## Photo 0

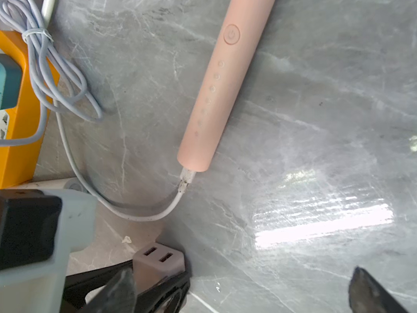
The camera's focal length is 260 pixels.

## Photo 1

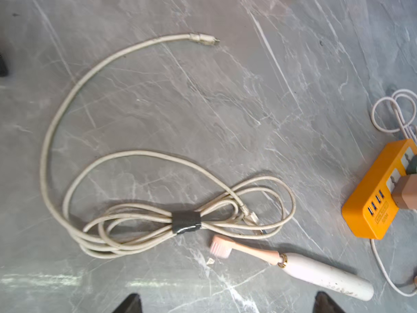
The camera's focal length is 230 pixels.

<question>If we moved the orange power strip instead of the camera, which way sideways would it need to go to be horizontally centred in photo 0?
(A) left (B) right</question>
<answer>B</answer>
